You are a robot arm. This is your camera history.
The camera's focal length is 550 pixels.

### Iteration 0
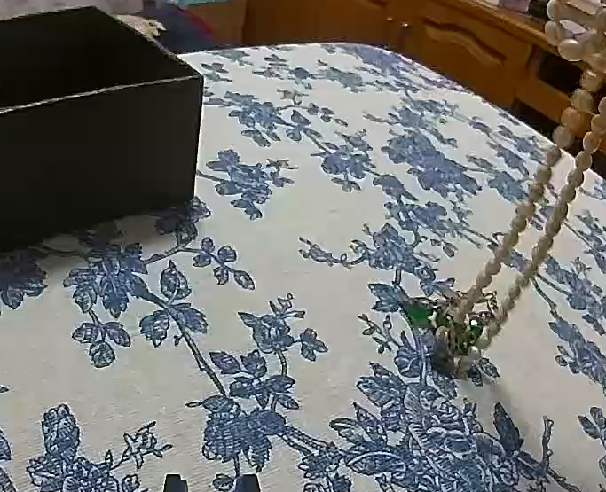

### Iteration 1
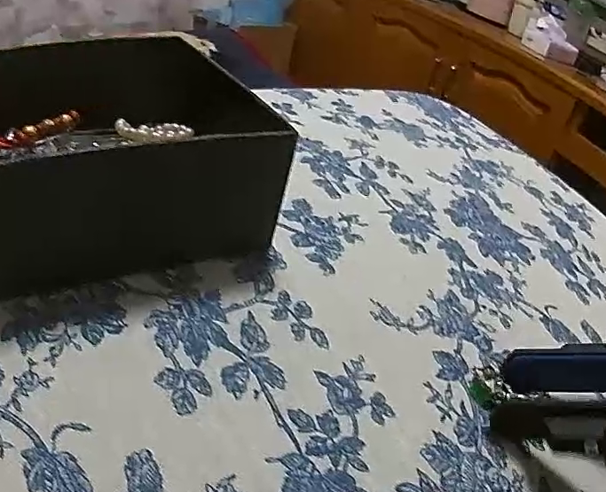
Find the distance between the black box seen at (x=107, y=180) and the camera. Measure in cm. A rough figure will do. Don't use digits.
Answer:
seventeen centimetres
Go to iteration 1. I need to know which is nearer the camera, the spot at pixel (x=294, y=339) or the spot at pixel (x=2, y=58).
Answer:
the spot at pixel (x=294, y=339)
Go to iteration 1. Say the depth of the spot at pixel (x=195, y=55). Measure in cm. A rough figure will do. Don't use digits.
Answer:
twenty-six centimetres
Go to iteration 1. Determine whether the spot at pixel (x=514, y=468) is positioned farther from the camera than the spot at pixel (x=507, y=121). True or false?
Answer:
false
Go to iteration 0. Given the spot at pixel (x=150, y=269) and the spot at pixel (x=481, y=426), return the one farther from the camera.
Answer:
the spot at pixel (x=150, y=269)
